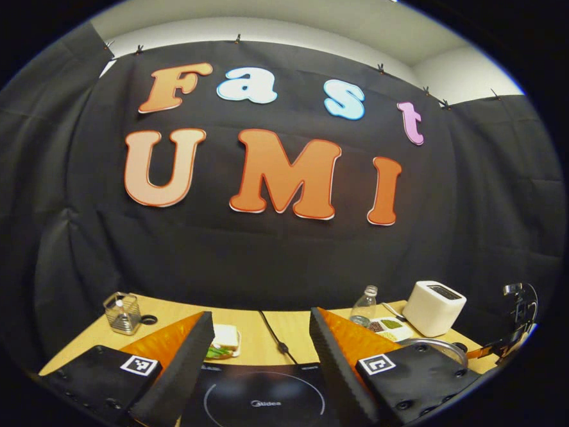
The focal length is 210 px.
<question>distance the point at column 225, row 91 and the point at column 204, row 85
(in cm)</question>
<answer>They're about 10.5 centimeters apart.</answer>
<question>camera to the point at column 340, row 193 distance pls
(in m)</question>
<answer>About 0.692 meters.</answer>
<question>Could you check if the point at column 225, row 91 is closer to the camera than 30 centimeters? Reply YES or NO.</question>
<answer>NO.</answer>
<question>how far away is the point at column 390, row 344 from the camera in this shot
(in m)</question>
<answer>Roughly 0.082 meters.</answer>
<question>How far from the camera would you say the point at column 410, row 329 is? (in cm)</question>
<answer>About 45.4 centimeters from the camera.</answer>
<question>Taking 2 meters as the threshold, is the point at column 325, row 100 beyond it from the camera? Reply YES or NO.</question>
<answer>NO.</answer>
